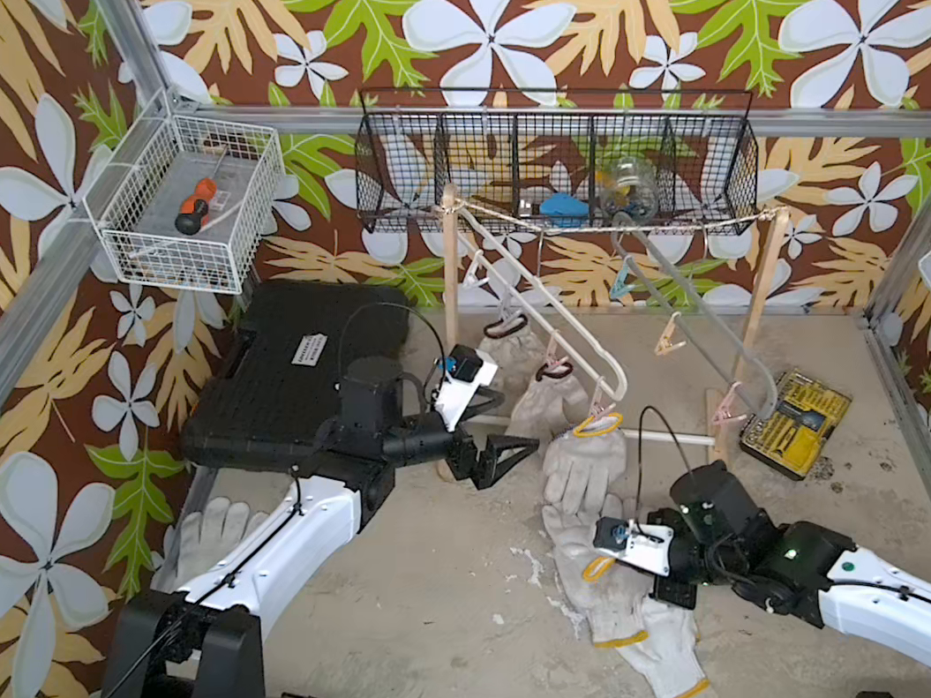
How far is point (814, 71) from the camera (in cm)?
91.1
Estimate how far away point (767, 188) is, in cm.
106.2
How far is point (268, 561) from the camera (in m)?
0.500
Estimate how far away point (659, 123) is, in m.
0.935
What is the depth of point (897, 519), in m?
0.969
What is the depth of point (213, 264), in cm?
79.5
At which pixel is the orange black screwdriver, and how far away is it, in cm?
(195, 211), 81.2 cm
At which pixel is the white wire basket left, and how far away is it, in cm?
(188, 199), 81.7 cm
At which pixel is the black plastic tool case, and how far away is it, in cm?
(287, 366), 105.5 cm
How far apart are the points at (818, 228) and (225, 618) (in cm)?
107.7
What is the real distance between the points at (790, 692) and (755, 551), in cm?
32.4
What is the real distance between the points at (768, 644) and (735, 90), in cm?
77.1
